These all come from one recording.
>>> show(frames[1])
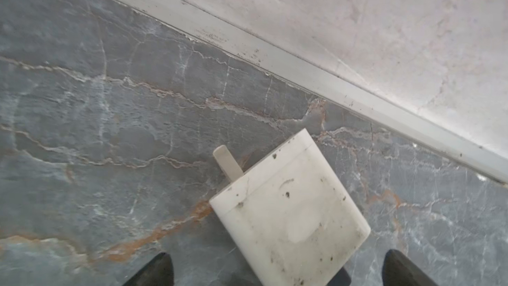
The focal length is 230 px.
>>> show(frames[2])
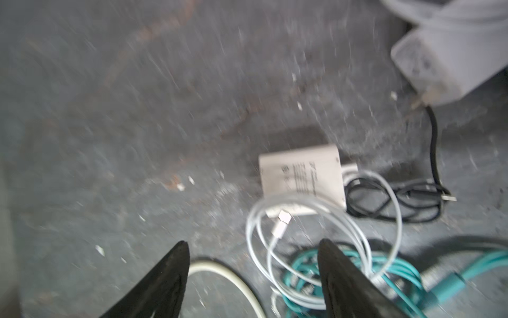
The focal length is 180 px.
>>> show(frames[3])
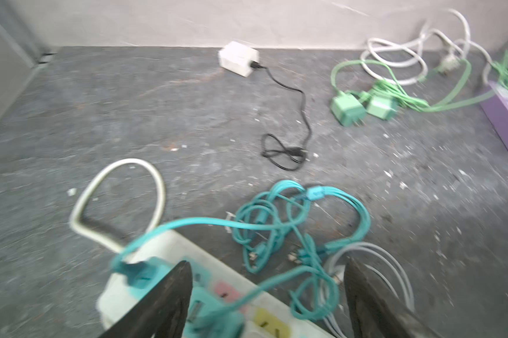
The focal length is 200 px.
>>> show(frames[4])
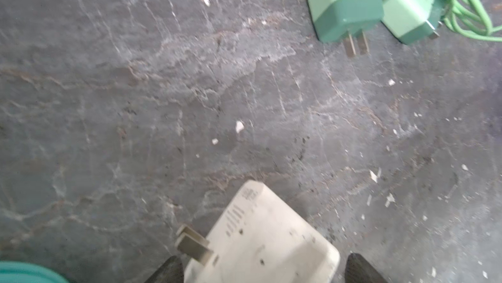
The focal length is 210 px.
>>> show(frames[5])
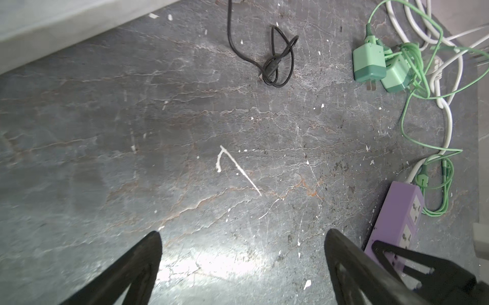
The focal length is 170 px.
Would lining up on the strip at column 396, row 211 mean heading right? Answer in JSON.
{"estimate": true}
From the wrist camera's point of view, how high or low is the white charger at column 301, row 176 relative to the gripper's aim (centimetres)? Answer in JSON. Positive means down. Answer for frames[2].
{"down_cm": -1.1}
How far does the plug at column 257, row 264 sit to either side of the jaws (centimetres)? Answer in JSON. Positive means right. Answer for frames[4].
{"right_cm": -0.3}
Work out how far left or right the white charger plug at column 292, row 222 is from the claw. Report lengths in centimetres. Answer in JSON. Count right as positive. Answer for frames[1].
{"right_cm": 0.6}
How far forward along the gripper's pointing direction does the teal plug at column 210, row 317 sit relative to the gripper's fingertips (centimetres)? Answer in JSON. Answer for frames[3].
{"estimate_cm": 1.3}
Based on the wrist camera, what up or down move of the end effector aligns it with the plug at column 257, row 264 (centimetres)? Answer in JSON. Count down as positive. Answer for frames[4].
{"down_cm": -0.3}
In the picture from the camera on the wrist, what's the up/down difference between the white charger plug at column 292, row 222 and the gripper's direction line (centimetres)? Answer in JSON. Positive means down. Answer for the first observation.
{"down_cm": -1.2}
